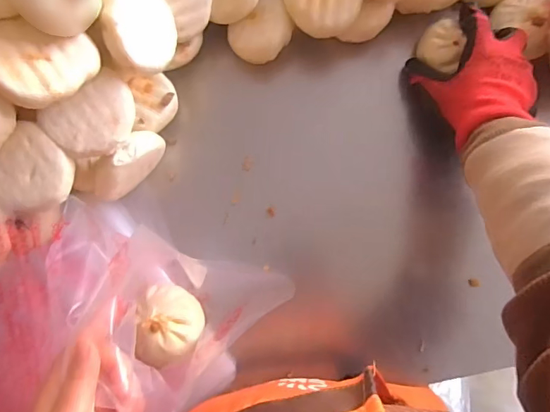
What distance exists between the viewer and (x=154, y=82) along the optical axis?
1.570 ft

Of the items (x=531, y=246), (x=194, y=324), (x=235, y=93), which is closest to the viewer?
(x=531, y=246)

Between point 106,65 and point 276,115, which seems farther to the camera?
point 276,115

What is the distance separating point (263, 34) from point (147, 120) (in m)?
0.149

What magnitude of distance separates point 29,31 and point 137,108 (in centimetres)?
12.4

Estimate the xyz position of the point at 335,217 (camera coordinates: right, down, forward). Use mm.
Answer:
(78, 16, 615)

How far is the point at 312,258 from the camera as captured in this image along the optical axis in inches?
24.35

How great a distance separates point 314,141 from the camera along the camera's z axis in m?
0.601

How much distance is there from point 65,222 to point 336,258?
13.52 inches

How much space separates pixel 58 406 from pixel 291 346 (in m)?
0.345

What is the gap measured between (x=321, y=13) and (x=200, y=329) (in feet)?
1.100

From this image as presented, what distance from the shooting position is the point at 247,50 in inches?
19.04

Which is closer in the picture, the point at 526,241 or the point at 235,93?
the point at 526,241

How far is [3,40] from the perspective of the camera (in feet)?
1.164

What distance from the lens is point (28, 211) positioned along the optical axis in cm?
41.6

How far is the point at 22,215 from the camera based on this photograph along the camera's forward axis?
0.416 m

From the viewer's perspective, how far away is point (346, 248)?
2.016ft

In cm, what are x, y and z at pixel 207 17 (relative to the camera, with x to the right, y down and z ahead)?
(-6.9, -19.2, 46.9)

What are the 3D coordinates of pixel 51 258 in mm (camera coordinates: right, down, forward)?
(-194, 45, 394)

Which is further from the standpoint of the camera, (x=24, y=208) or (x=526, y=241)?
(x=24, y=208)

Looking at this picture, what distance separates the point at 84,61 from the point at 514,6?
440mm

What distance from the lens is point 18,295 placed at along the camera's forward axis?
44.2 cm

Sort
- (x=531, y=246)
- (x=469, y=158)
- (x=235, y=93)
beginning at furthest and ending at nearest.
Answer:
(x=235, y=93)
(x=469, y=158)
(x=531, y=246)
